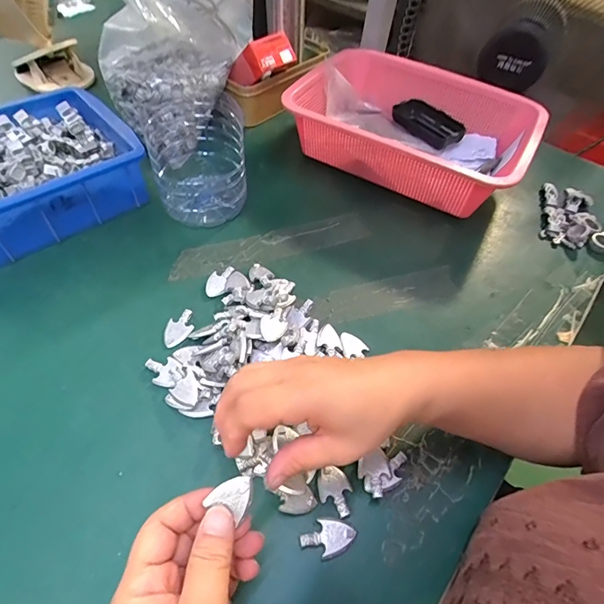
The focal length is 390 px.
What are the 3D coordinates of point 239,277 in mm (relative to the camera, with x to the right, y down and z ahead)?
(-65, -25, 409)

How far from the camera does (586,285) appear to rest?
1.478 ft

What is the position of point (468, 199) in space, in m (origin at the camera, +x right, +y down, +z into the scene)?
(0.192, -0.118, 0.455)

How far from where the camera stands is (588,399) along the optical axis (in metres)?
0.271

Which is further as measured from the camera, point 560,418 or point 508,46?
point 508,46

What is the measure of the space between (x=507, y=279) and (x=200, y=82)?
1.487ft

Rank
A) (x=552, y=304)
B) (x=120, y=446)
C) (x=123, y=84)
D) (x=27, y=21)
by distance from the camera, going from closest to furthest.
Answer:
(x=120, y=446) → (x=552, y=304) → (x=123, y=84) → (x=27, y=21)

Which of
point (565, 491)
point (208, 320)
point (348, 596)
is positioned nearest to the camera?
point (565, 491)

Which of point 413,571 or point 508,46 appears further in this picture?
point 508,46

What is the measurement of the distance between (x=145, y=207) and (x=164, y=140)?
107 millimetres

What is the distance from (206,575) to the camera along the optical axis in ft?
0.644

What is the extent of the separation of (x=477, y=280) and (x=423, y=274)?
0.201ft

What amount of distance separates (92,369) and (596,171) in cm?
71.4

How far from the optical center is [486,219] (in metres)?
0.511

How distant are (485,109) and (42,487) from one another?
66.7cm

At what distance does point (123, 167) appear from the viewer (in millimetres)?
425

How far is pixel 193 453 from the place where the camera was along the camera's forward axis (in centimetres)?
30.9

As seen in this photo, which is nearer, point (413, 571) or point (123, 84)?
point (413, 571)

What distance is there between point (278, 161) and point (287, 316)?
270 millimetres

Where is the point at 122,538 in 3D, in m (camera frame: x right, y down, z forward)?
(-0.125, 0.166, 0.276)

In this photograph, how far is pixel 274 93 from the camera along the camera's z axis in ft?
1.903

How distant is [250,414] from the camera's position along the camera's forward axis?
22.7cm

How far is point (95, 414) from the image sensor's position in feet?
1.071
